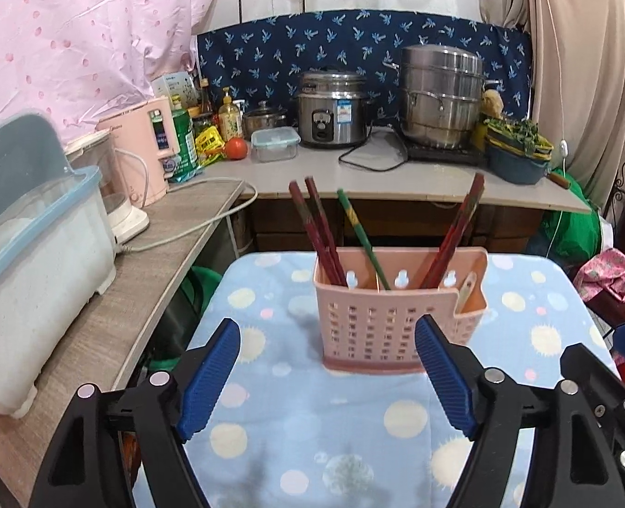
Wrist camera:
A straight line from the wooden side counter seen at column 108, row 327 to the blue spotted tablecloth seen at column 325, row 451 would be 32.7 cm long.
As the crow flies, the pink perforated utensil basket seen at column 394, row 313 to the back counter seen at column 394, row 179 is 52.5 cm.
The segment joining the surface at column 297, row 228 and the rice cooker seen at column 330, row 109 has a length of 38.7 cm.
Along the camera's viewing axis, the blue spotted tablecloth seen at column 325, row 451 is 25.3 cm out.
The wooden side counter seen at column 108, row 327 lies at roughly 31.7 cm from the camera.
